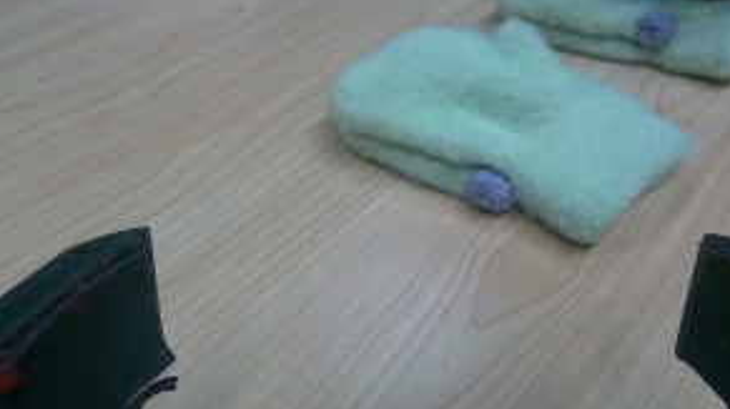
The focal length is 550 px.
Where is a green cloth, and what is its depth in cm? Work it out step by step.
Position in the image: (462, 101)
Edge pixels: (372, 55), (652, 187)
Apparent size = sqrt((652 - 372)^2 + (187 - 55)^2) = 310 px
Physical size: about 10.5 cm
Distance = focal length * physical size / apparent size = 550 * 10.5 / 310 = 18.6 cm
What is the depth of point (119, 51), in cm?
27.7
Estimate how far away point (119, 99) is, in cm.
24.2
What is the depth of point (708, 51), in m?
0.224
